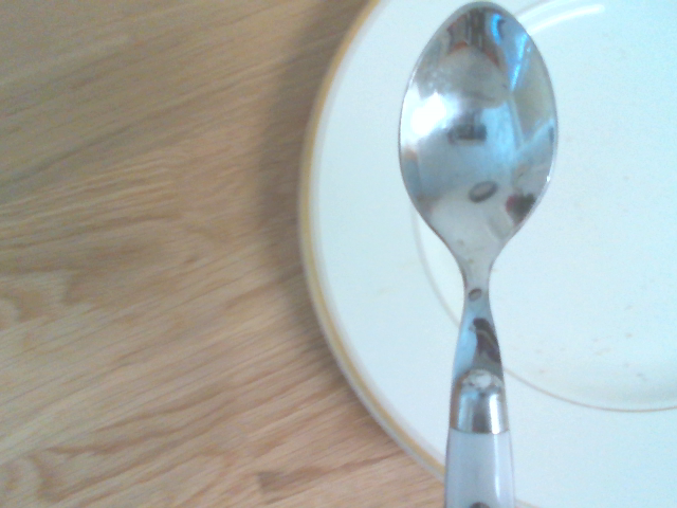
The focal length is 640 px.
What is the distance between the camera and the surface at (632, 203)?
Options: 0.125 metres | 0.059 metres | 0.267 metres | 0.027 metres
0.267 metres
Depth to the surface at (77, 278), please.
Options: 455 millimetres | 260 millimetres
260 millimetres
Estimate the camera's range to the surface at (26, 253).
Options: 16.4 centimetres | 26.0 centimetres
26.0 centimetres
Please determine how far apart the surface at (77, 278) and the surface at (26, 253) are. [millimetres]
23 millimetres
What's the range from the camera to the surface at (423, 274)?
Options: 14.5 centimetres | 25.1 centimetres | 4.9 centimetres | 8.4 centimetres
25.1 centimetres
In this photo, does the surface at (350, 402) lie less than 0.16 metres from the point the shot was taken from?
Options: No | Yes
No
